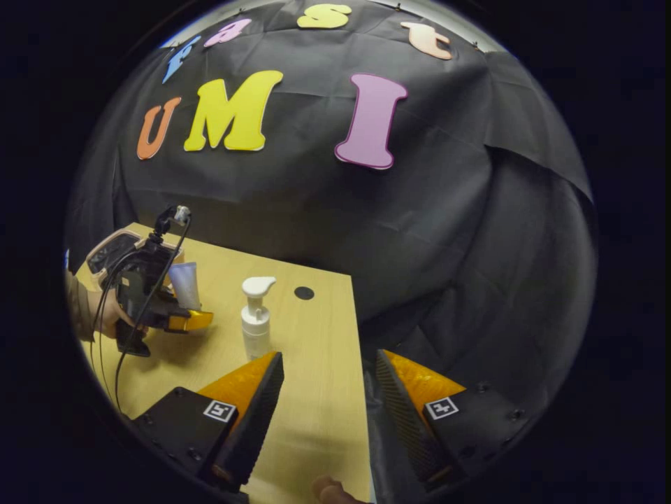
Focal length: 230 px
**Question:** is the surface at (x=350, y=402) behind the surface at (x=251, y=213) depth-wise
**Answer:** no

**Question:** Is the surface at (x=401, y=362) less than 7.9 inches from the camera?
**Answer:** yes

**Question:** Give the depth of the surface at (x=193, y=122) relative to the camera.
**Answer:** I'd say 19.9 inches.

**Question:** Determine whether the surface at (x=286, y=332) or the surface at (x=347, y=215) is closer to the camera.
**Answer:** The surface at (x=286, y=332), I think.

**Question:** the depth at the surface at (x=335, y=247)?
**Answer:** Somewhere near 26.5 inches.

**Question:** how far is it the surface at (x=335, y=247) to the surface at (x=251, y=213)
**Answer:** 11.1 inches or so.

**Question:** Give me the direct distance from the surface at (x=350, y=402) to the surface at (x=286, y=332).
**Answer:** approx 8.7 inches

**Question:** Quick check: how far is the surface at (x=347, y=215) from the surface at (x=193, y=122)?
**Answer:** Looks like 25.8 inches.

